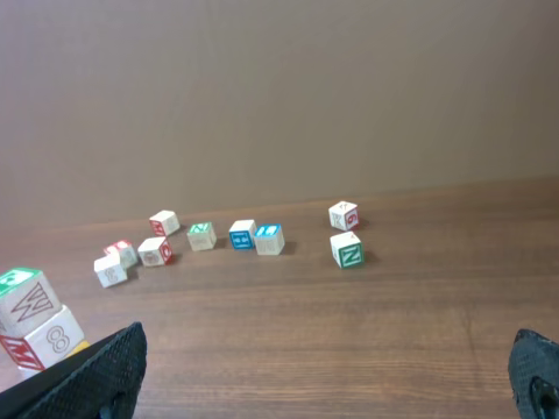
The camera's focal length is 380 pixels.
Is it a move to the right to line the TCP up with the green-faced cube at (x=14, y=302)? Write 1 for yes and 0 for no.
0
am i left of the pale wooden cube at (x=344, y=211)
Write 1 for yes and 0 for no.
1
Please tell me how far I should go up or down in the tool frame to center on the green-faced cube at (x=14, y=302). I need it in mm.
down 73
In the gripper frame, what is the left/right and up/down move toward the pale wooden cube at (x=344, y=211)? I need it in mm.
right 19 and down 150
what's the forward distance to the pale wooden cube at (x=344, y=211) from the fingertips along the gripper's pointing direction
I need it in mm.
405
